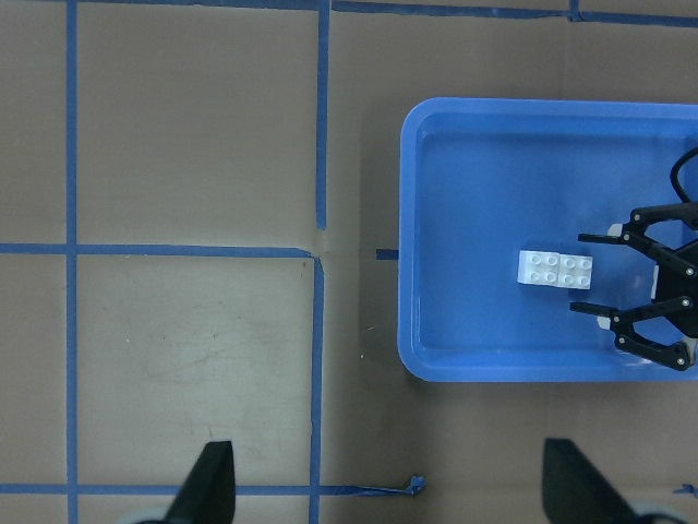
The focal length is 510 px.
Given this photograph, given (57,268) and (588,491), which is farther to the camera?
(57,268)

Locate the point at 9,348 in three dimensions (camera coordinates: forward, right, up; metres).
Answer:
(0.494, -0.339, -0.086)

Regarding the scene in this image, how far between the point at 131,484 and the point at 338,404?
0.222m

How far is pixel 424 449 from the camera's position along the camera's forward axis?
20.34 inches

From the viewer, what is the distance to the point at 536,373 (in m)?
0.467

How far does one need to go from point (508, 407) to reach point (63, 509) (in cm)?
45.8

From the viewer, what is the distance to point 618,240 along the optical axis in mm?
445

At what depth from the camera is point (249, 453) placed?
0.509m

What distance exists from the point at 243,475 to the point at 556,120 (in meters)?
0.463

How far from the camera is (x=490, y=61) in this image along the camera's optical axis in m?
0.479

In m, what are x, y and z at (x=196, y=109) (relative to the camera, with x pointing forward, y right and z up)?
(0.475, -0.150, 0.140)

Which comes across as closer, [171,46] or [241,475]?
[171,46]

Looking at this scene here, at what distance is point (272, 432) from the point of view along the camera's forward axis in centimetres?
50.9

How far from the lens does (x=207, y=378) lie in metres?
0.503

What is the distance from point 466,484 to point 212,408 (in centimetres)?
26.8

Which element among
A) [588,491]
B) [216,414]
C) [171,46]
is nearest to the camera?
[588,491]

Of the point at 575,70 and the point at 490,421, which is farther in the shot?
the point at 490,421

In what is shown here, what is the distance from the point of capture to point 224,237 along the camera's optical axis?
49.0cm

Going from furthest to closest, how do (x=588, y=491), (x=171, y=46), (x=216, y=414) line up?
(x=216, y=414) → (x=171, y=46) → (x=588, y=491)

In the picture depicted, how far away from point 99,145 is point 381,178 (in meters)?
0.265

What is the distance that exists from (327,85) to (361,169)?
3.28 inches

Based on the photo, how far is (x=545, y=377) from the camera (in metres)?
0.466

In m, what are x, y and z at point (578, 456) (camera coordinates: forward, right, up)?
(0.123, 0.053, -0.047)
